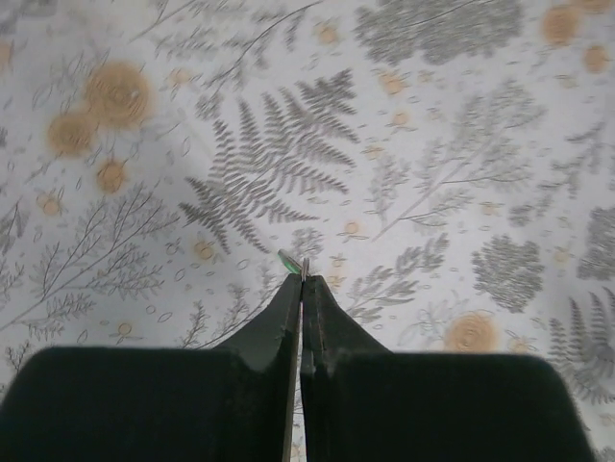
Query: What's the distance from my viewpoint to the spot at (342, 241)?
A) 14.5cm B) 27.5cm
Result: B
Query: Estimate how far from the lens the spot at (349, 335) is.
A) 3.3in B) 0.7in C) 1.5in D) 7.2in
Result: A
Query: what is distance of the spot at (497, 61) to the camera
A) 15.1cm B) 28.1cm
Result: B
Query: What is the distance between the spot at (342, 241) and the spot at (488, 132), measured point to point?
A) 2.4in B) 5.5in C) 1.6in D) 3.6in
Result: B
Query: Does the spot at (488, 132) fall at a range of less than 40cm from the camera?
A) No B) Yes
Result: B
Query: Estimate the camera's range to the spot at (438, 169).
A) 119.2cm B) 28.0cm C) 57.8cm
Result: B
